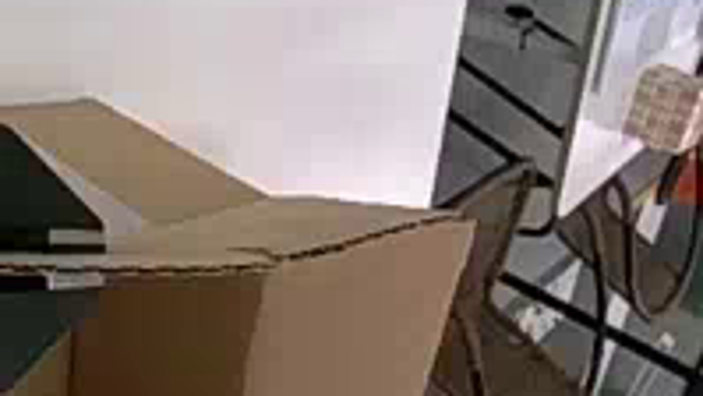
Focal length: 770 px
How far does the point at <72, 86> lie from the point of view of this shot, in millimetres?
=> The point at <72, 86> sits about 306mm away.
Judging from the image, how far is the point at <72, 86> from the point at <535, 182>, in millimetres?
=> Straight line: 1486mm.
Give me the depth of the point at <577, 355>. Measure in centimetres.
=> 461.2cm or so.
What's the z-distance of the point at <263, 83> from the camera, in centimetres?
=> The camera is 38.2cm from the point at <263, 83>.
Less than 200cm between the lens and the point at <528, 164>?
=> Yes
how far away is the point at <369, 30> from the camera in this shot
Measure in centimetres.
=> It's about 42.6cm away.
